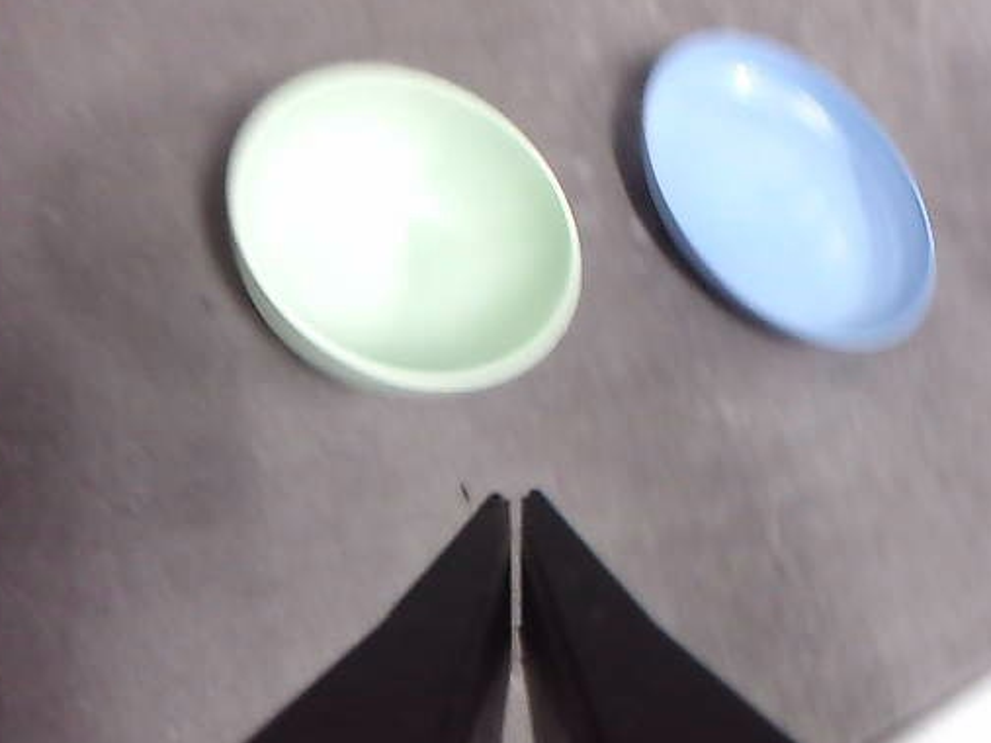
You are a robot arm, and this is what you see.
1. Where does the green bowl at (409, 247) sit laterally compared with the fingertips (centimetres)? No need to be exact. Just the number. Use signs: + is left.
5
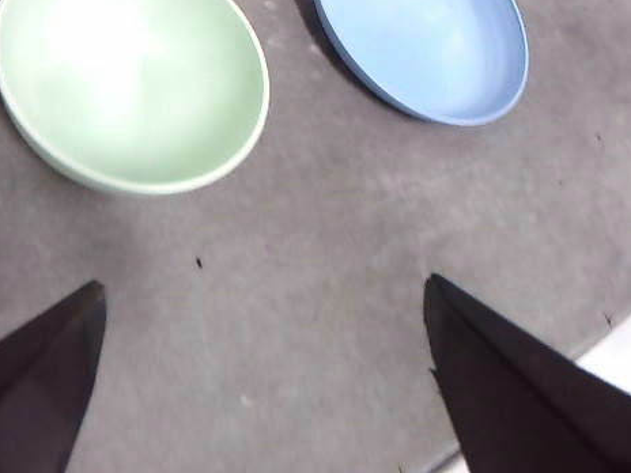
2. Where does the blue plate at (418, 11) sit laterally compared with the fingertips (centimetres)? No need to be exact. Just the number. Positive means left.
-12
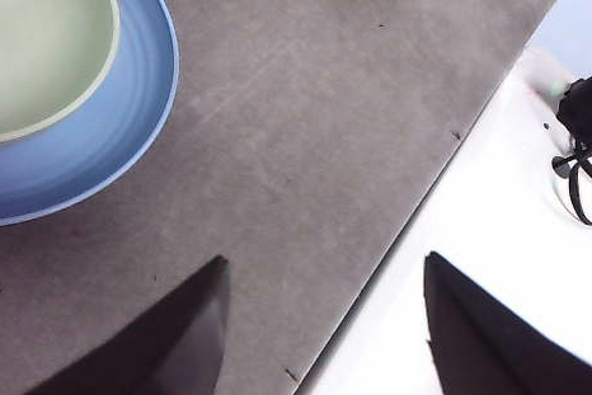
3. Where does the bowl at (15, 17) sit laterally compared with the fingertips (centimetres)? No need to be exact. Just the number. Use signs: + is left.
16
